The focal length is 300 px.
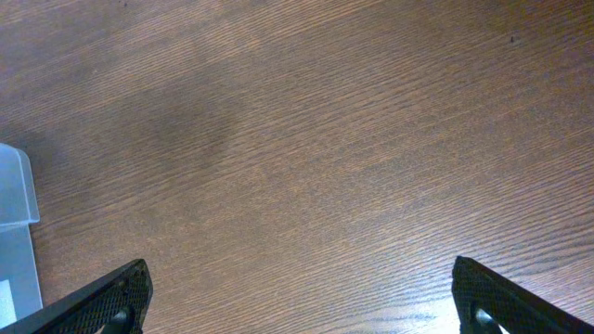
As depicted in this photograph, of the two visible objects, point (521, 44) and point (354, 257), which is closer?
point (354, 257)

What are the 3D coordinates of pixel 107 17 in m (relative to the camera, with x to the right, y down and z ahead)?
(-0.181, -0.144, 0.288)

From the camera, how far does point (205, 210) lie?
0.848 feet

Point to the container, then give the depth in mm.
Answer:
(14, 231), 258 mm

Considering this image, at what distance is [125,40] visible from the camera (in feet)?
0.932

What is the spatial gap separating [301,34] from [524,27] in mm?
204

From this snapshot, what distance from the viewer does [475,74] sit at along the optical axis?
0.267 meters

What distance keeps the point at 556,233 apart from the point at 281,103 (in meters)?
0.254

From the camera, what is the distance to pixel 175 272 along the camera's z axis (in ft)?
0.827

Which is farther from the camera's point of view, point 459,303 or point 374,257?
point 374,257

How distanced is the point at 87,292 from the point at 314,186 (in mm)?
198

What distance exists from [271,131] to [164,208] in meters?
0.114

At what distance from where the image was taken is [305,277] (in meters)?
0.248

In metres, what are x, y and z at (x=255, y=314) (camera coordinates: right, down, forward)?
(-0.032, 0.122, 0.245)

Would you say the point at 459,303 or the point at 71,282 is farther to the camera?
the point at 71,282

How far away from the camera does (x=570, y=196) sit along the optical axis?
0.249m

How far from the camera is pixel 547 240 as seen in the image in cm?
24.5

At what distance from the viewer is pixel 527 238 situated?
0.246 m
